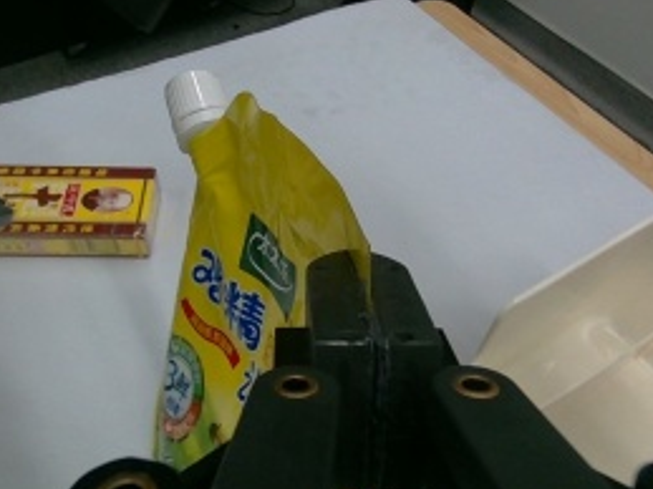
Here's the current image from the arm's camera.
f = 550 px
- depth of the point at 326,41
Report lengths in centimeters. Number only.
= 51.4
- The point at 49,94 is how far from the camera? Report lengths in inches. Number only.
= 17.3
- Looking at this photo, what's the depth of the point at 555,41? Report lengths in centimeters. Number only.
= 155.0
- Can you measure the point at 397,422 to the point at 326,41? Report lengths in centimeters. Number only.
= 48.5
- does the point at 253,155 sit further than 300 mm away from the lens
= no
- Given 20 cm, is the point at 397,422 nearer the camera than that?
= yes
